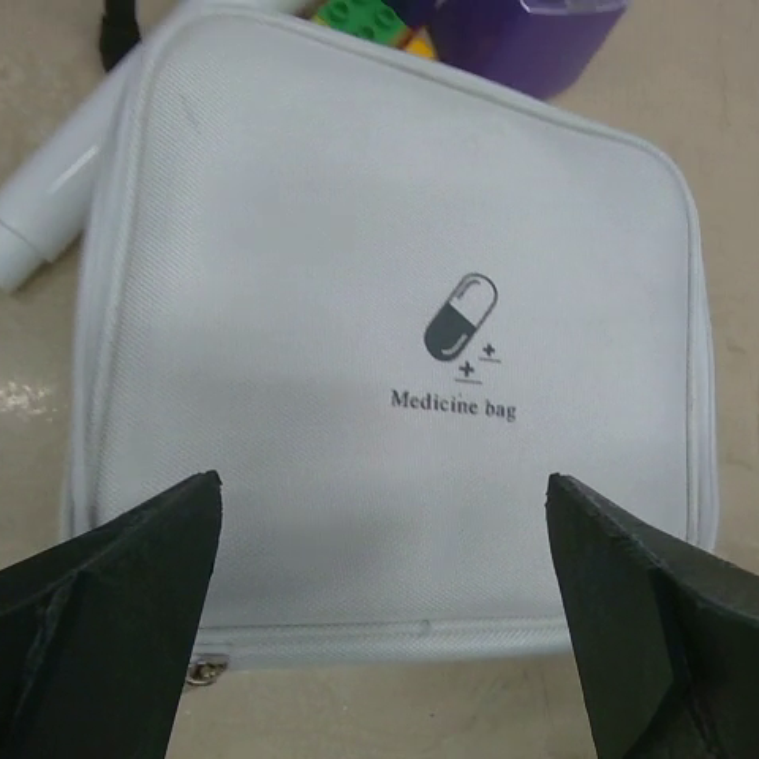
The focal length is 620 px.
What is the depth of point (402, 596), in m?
0.219
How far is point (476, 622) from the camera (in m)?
0.231
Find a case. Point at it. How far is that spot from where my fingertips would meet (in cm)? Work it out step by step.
Where the fingertips would meet: pixel (382, 486), depth ≈ 14.8 cm
Case: pixel (391, 291), depth ≈ 22.9 cm
Forward = object depth - fingertip depth = 22.9 - 14.8 = 8.1 cm
Right of the fingertips ≈ -0.1 cm
Down from the fingertips ≈ -5.9 cm
Straight-line distance = √(forward² + right² + down²) = √(8.1² + (-0.1)² + (-5.9)²) = 10.0 cm
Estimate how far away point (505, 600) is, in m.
0.237
